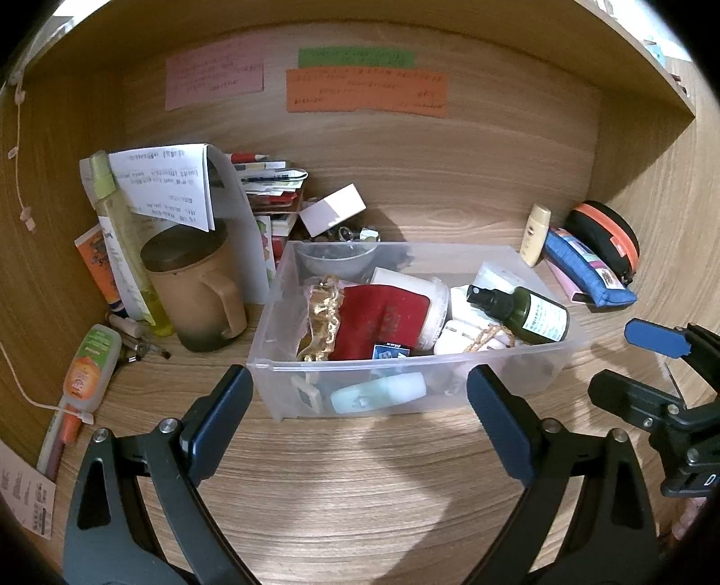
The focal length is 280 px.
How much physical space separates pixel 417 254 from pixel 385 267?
3.8 centimetres

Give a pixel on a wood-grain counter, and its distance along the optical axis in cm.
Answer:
(360, 473), 16.3 cm

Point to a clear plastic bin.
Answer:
(405, 383)

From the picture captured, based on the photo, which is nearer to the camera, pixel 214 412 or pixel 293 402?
pixel 214 412

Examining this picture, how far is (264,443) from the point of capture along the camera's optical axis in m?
0.177

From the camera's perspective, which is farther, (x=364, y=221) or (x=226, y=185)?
(x=364, y=221)

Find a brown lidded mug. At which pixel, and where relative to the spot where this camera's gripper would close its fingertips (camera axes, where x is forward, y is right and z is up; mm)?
(198,288), offset (70, -133, 36)

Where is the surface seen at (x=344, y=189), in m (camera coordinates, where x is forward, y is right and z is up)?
(0.291, -0.018, 0.111)

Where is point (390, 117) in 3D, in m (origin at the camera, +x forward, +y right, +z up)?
(0.303, 0.039, 0.221)

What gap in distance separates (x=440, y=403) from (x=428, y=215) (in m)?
0.277

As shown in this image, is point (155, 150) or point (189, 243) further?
point (189, 243)

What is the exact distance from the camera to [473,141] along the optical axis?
12.75 inches

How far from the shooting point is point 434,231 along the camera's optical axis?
0.402m

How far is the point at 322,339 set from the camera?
0.621 ft

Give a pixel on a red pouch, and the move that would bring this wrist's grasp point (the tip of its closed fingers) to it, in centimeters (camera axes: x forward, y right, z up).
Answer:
(383, 322), offset (7.8, 1.8, 1.0)

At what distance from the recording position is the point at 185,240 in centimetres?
20.5

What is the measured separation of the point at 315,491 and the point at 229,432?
114mm

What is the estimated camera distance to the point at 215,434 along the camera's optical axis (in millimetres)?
70

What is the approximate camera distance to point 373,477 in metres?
0.160

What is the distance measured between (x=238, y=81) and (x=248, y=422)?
1.243 feet

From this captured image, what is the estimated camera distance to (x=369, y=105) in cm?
29.1
